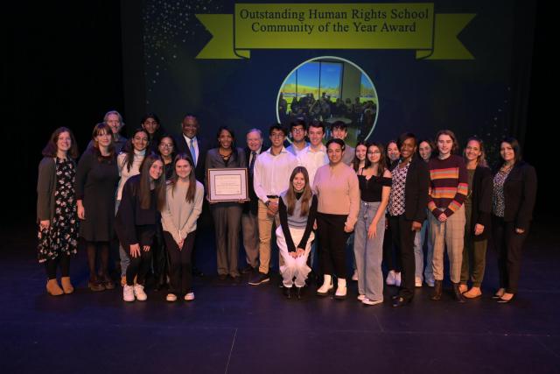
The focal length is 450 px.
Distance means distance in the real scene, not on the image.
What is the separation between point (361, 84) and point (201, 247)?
11.9 feet

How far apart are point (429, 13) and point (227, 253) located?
16.4ft

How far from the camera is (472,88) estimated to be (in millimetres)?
7266

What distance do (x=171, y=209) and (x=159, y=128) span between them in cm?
135

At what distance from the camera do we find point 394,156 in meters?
4.89

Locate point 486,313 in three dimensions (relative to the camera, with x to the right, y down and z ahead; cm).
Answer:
(185, 113, 405)

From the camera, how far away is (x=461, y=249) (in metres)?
4.24

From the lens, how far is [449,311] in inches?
160

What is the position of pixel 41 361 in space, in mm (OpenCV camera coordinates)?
(-1655, 1209, 3133)

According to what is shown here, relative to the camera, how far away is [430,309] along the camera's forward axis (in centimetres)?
410

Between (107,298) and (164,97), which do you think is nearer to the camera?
(107,298)

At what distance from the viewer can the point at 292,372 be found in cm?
299

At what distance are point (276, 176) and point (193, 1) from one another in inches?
158

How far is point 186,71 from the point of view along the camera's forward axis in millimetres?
7355

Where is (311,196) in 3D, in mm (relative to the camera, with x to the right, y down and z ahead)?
(301, 93, 4371)

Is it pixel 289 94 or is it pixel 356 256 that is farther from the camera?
pixel 289 94

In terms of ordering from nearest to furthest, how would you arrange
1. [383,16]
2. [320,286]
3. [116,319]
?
1. [116,319]
2. [320,286]
3. [383,16]

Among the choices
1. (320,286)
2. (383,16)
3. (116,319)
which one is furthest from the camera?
(383,16)

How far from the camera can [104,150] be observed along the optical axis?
4.38 metres

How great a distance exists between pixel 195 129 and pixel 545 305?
4.09 m

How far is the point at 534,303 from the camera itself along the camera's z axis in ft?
14.1

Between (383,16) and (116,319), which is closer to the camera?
(116,319)

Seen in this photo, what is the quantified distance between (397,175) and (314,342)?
1734 millimetres
